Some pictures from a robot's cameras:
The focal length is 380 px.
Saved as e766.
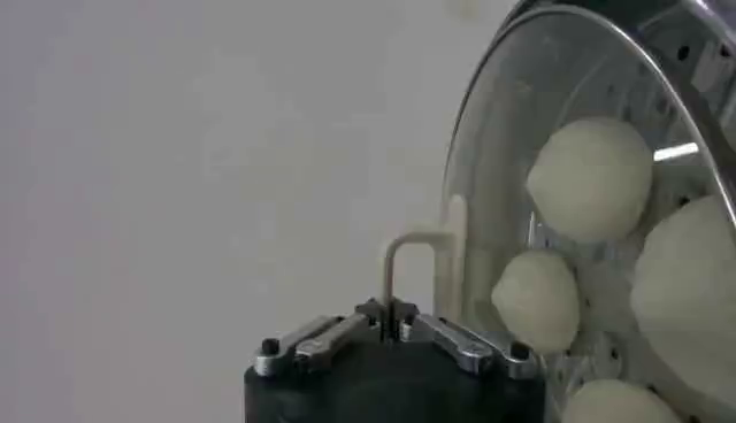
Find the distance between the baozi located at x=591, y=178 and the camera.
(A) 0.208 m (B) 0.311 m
A
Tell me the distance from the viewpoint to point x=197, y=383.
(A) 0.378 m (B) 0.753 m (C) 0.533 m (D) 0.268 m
C
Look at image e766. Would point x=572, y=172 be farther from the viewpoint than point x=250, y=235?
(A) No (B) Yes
A
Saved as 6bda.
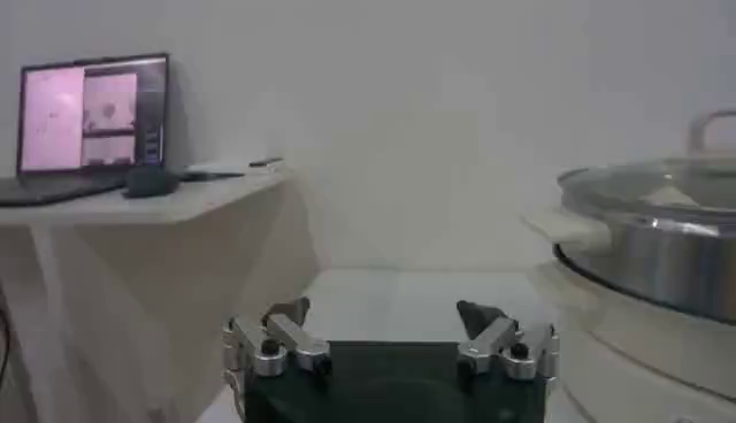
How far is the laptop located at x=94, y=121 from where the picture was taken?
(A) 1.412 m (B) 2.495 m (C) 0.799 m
C
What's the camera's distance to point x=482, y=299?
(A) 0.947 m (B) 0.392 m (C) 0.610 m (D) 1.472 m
C
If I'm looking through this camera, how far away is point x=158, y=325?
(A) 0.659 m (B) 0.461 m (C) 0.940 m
C
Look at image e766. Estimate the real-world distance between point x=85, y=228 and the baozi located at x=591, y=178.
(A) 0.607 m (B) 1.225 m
A
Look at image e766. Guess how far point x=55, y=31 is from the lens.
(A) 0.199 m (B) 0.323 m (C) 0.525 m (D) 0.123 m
C
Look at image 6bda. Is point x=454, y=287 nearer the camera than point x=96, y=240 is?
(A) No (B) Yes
B
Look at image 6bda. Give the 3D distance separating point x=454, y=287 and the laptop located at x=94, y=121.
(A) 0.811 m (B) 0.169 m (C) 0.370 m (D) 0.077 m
A
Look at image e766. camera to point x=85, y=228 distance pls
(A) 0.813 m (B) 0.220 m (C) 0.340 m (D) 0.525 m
D
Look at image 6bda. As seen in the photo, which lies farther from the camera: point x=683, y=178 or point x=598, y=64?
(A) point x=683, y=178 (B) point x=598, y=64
B
